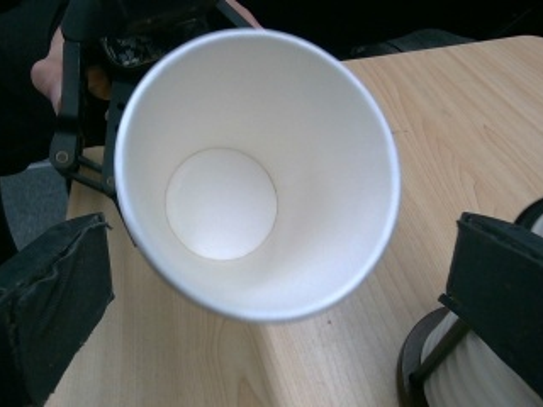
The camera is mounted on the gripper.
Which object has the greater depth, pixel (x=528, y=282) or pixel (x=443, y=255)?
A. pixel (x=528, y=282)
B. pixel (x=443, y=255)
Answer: B. pixel (x=443, y=255)
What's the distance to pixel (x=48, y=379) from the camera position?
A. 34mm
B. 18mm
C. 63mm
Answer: C. 63mm
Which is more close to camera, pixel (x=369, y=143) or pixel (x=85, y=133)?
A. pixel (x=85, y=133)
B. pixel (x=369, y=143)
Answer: B. pixel (x=369, y=143)
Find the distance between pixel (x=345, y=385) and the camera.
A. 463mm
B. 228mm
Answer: B. 228mm
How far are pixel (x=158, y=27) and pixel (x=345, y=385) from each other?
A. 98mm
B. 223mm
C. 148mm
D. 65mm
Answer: B. 223mm
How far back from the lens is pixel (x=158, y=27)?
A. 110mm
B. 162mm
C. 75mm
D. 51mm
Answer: B. 162mm
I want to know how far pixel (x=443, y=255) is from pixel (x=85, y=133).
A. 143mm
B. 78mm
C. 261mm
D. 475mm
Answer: C. 261mm
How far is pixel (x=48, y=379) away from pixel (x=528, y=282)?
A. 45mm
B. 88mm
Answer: B. 88mm
